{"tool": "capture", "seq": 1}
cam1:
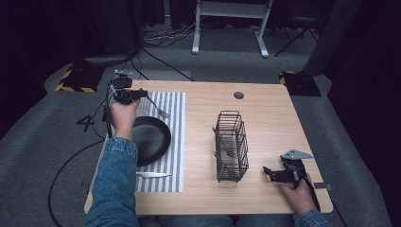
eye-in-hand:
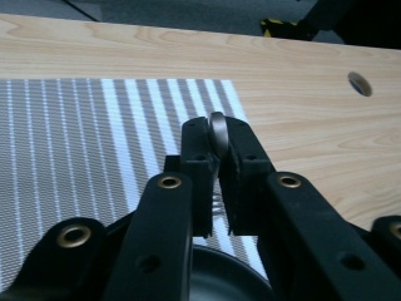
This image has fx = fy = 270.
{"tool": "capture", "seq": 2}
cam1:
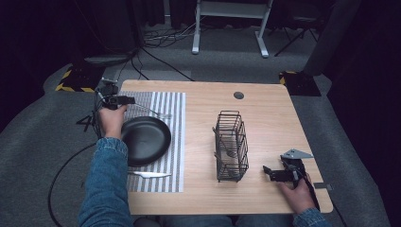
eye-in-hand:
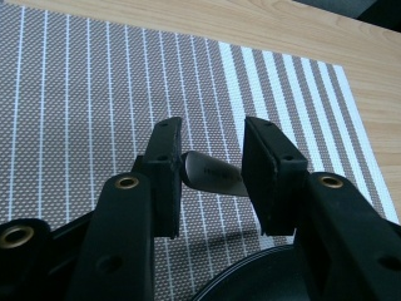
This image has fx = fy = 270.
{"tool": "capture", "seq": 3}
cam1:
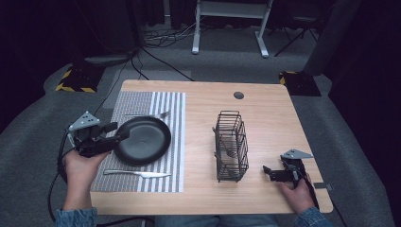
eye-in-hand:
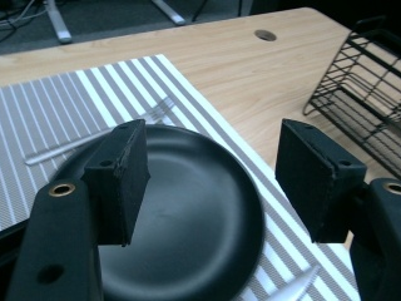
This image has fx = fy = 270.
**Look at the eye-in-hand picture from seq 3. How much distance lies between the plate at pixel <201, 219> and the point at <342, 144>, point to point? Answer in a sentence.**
The straight-line distance between the plate at pixel <201, 219> and the point at <342, 144> is 0.25 metres.

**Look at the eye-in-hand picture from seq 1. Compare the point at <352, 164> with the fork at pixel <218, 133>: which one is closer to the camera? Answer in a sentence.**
Of the point at <352, 164> and the fork at pixel <218, 133>, the lower depth value goes to the fork at pixel <218, 133>.

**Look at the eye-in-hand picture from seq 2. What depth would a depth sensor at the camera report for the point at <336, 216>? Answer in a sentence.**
The distance from the camera to the point at <336, 216> is 0.06 metres.

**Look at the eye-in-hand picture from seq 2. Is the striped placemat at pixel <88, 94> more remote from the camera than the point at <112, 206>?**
yes

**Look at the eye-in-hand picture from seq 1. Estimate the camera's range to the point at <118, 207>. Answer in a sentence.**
The range from the camera to the point at <118, 207> is 0.22 metres.

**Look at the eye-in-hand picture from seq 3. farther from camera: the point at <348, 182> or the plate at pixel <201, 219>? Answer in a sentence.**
Measured from the camera, the farther of the point at <348, 182> and the plate at pixel <201, 219> is the plate at pixel <201, 219>.

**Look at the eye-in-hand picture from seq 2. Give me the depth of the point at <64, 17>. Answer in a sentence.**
The camera is separated from the point at <64, 17> by 0.18 metres.

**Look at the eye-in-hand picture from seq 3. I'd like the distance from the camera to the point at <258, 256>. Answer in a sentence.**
The point at <258, 256> appears at a camera distance of 0.24 metres.

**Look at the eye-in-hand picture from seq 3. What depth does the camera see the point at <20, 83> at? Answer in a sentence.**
The z-distance from the camera to the point at <20, 83> is 0.38 metres.

